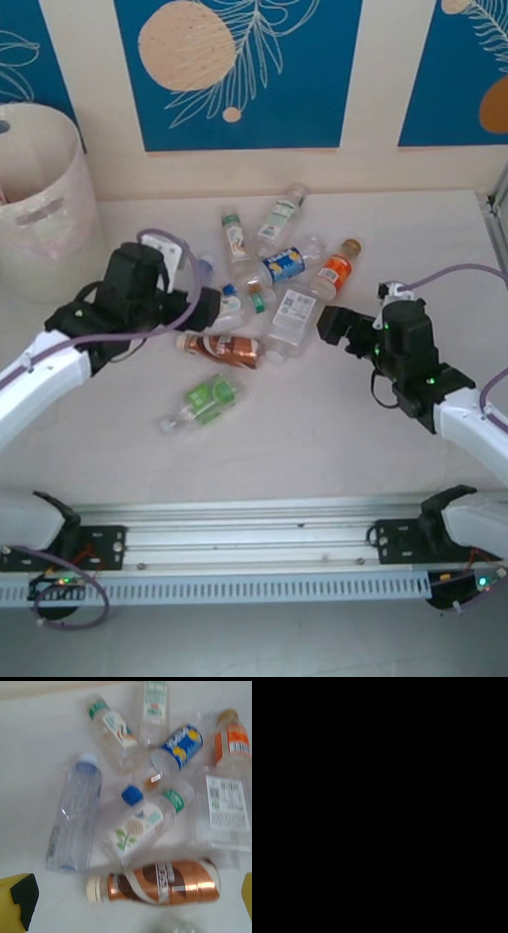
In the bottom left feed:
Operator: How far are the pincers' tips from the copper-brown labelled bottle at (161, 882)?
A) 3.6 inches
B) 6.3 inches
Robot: B
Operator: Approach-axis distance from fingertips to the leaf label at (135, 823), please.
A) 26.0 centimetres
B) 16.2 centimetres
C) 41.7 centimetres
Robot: B
